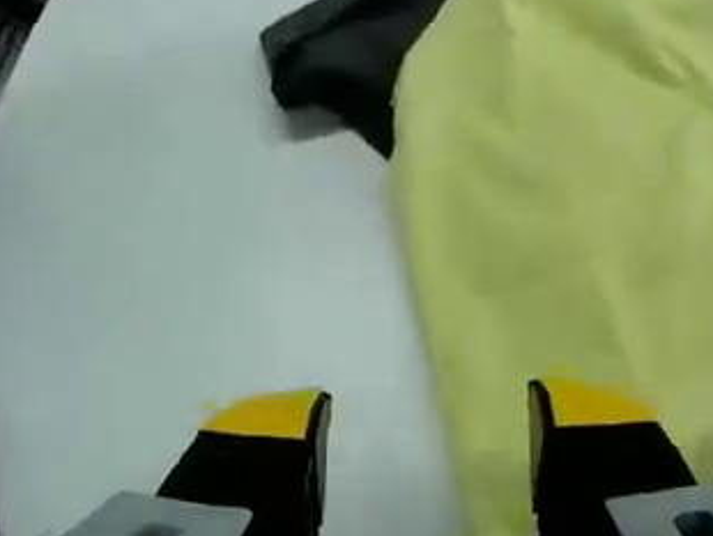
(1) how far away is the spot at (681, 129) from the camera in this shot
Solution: About 203 millimeters from the camera.
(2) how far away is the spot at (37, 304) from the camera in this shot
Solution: About 217 millimeters from the camera.
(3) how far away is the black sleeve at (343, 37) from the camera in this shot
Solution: About 229 millimeters from the camera.
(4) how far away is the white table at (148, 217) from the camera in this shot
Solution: About 229 millimeters from the camera.
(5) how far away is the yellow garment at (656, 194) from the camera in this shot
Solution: About 193 millimeters from the camera.
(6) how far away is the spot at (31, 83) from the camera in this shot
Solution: About 295 millimeters from the camera.
